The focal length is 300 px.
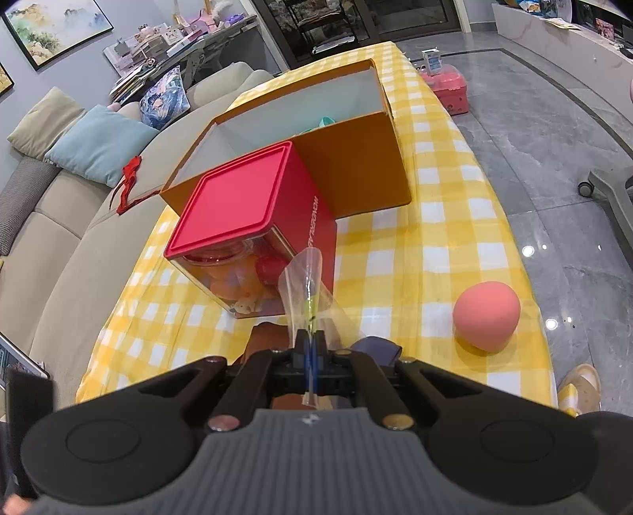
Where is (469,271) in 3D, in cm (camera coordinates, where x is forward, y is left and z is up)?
(23.8, -14.1, -0.4)

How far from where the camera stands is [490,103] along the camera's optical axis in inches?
39.07

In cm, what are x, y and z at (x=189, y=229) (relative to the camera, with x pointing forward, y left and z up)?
(25.1, 11.0, 3.4)

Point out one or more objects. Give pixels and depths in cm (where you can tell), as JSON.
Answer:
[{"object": "clear plastic bag", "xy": [307, 285]}, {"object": "red-lidded clear container", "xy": [237, 206]}, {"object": "yellow checked tablecloth", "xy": [443, 222], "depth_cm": 27.9}, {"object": "open orange box", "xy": [356, 174], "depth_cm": 28.9}, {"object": "coral ball", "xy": [486, 316], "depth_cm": 17.4}]

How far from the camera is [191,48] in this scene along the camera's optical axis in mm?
1176

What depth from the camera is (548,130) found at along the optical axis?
77.1 centimetres

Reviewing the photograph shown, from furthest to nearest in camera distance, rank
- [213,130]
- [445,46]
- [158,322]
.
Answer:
[445,46] > [213,130] > [158,322]

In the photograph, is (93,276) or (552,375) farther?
(93,276)

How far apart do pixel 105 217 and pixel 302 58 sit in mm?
2316

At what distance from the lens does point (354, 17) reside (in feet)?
6.074

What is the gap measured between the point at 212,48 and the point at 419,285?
1.954 metres

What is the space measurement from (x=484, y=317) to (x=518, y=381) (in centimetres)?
6.3

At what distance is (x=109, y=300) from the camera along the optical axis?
490 mm

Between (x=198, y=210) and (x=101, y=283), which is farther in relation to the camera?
(x=101, y=283)

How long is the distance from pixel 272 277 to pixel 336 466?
210 mm

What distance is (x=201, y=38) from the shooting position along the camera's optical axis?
1.159 meters

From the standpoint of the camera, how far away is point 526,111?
34.37 inches

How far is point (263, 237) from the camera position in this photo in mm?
210
